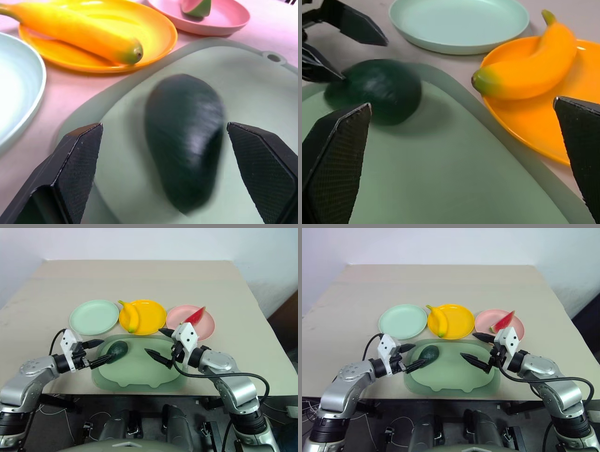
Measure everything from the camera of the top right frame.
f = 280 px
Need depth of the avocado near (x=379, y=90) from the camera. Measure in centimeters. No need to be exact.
21 cm or so.
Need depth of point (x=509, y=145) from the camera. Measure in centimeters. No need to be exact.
23 cm or so.
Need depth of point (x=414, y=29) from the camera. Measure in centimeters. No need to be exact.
36 cm or so.
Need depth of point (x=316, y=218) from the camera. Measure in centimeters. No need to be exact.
6 cm or so.
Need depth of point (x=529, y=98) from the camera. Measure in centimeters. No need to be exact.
27 cm or so.
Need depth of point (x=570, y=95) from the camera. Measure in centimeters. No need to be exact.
27 cm or so.
